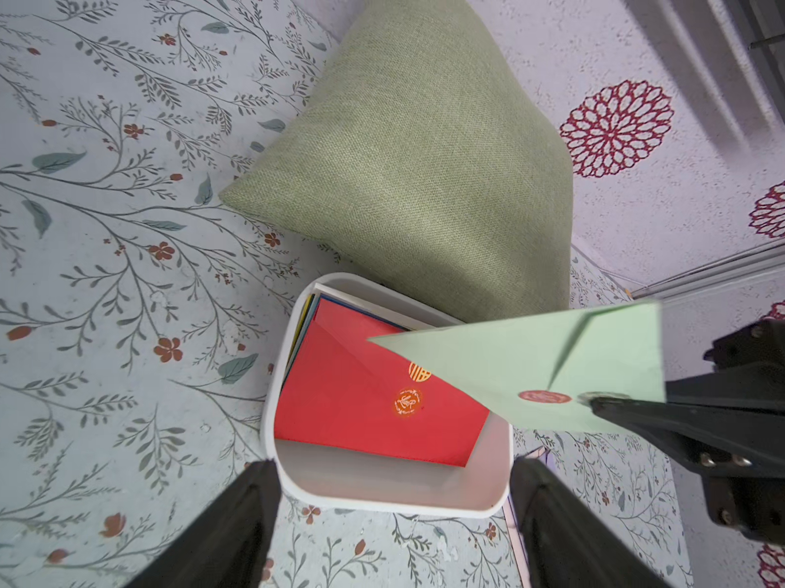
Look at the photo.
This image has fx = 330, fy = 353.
The axial distance from the jaws to the red envelope near (353, 406) is 137 mm.
The left/right gap between the gripper fingers and the red envelope near (353, 406) measures 41 mm to the left.
The lateral shift required before the jaws line up with the green envelope near (543, 365) is 68 mm to the right.
Along the gripper's pointing direction, the green envelope near (543, 365) lies ahead of the fingertips by 66 mm.
